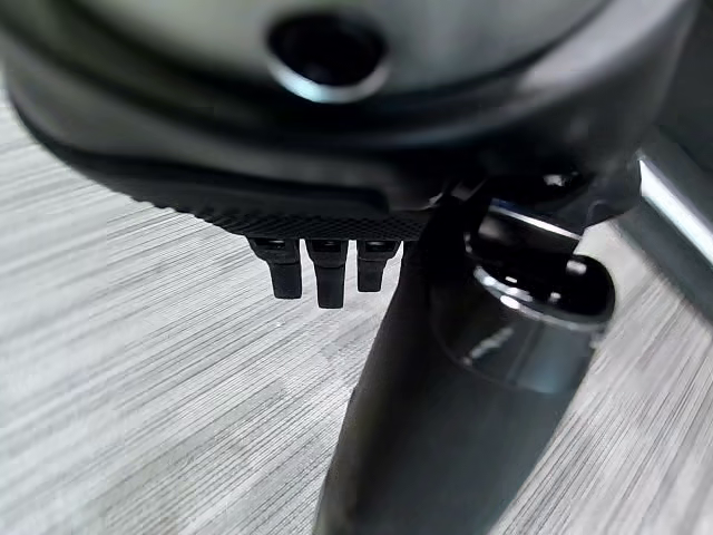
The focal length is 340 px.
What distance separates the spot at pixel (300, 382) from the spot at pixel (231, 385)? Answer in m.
0.086 m
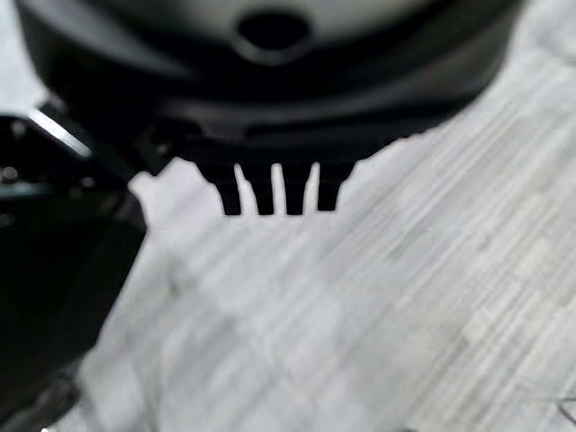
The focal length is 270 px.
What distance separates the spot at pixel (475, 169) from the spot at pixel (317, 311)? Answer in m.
0.482 m
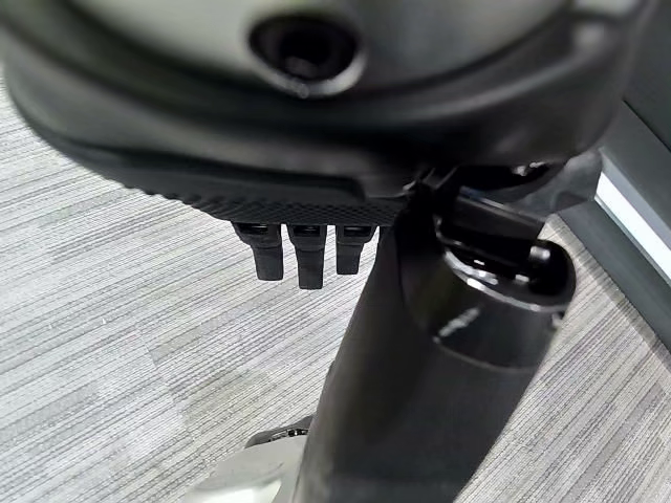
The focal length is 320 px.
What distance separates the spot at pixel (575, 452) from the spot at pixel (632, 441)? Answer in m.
0.164 m
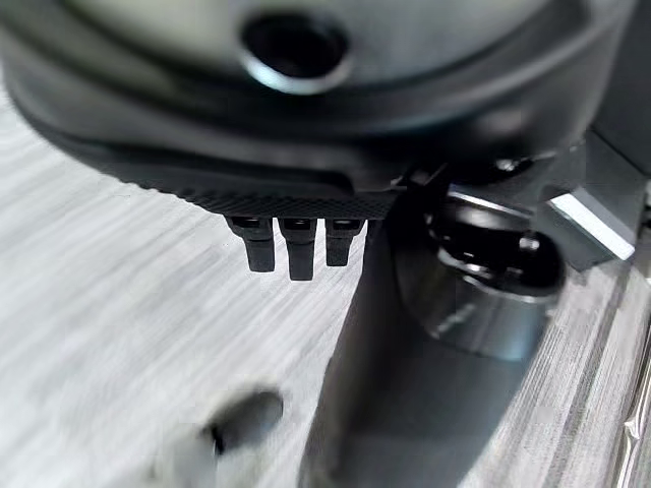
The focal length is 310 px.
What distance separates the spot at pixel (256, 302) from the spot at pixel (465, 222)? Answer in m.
0.565 m
